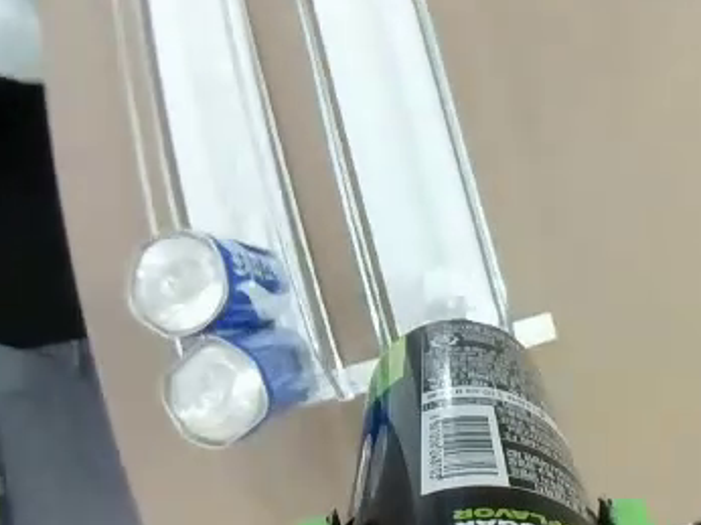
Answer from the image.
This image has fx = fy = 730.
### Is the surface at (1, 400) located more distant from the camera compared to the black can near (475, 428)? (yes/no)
Yes.

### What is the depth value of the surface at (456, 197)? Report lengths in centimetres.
46.7 cm.

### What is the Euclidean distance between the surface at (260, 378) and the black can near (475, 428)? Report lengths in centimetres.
21.4 cm.

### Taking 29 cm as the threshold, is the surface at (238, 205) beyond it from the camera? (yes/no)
Yes.

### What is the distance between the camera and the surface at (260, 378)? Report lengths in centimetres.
34.1 cm.

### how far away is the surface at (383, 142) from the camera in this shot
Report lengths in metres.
0.475 m.

